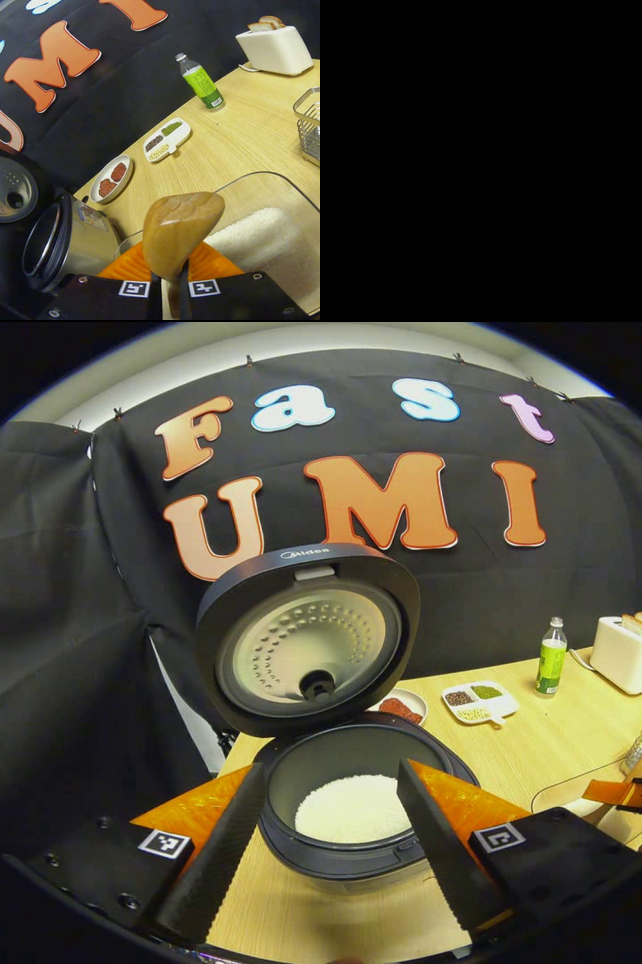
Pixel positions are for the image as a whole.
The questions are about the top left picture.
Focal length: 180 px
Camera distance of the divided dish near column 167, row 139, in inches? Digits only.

19.8

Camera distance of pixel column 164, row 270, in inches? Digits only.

3.2

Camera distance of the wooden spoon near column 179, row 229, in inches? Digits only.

2.9

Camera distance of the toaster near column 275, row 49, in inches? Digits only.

11.0

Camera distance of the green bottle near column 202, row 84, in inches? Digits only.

15.7

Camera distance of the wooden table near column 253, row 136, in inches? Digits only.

12.2

